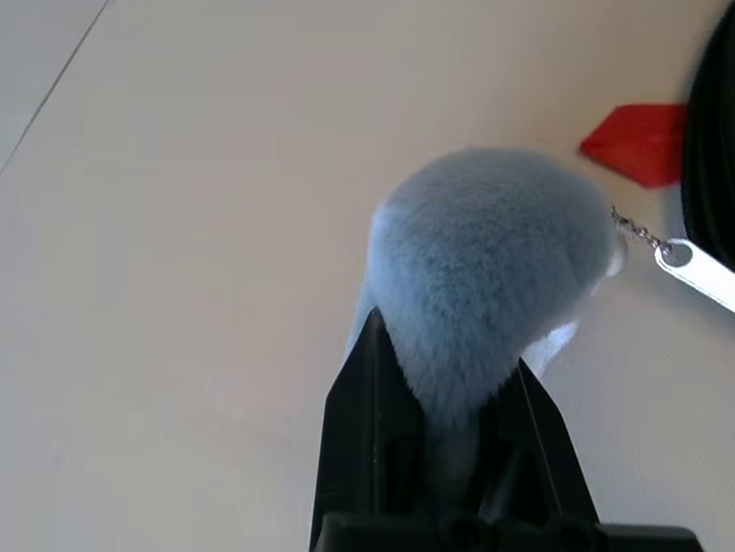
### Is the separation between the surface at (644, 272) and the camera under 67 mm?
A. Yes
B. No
B

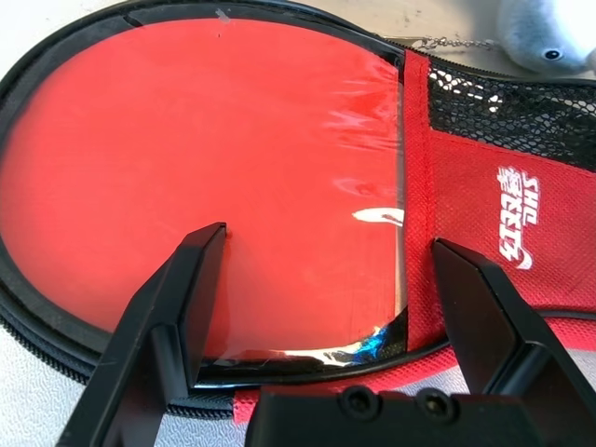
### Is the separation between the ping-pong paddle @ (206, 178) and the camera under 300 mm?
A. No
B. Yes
B

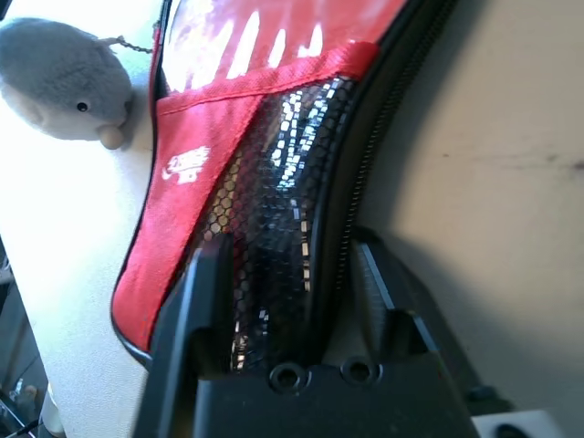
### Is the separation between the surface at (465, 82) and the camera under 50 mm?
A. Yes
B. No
B

